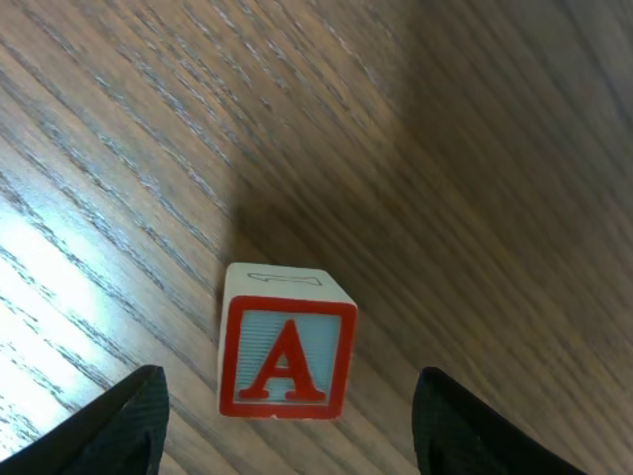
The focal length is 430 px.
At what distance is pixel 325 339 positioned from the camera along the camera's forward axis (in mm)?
100

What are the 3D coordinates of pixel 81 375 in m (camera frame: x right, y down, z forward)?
(-0.068, 0.040, 0.119)

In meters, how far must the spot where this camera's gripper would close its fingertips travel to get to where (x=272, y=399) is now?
0.007

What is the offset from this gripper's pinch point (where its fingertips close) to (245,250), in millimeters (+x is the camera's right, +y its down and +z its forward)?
(-13, -30, 28)

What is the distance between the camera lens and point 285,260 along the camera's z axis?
0.126 m

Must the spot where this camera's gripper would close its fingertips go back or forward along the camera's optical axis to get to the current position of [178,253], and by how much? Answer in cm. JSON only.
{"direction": "forward", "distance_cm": 2.4}

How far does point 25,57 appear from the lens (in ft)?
0.335

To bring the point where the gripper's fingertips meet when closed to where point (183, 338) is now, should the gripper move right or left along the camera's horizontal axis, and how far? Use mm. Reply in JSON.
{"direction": "left", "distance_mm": 32}

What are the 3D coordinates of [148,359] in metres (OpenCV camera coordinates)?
(-0.050, 0.036, 0.123)

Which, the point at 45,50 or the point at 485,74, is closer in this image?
the point at 45,50

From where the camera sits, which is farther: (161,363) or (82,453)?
(161,363)

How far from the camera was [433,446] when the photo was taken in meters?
0.084

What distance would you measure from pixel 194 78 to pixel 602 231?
13.8cm

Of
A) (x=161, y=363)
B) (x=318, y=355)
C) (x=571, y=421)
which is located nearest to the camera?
(x=318, y=355)

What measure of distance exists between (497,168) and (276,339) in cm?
8.8

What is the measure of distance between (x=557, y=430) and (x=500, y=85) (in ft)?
0.403

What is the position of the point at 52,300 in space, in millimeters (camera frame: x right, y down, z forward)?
(-74, 17, 114)

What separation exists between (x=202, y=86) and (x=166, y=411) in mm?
82

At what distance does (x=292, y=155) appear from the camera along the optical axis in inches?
4.77

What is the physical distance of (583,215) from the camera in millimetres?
145

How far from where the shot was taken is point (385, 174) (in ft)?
0.421

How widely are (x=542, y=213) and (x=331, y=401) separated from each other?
0.302ft

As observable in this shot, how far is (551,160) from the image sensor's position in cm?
13.9

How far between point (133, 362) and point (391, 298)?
80 mm

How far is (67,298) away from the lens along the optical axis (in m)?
0.115

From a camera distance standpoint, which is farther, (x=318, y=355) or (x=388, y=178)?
(x=388, y=178)

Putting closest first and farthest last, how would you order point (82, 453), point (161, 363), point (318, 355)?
point (82, 453), point (318, 355), point (161, 363)
